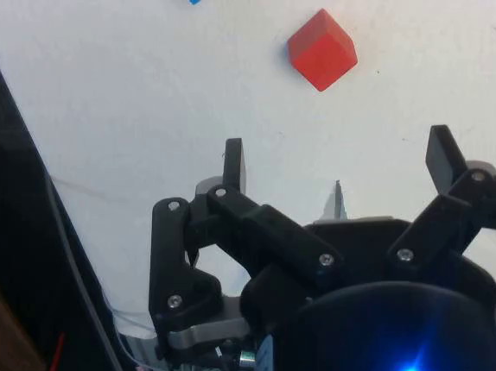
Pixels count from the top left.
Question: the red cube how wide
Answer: 6.4 centimetres

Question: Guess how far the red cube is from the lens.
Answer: 51.4 centimetres

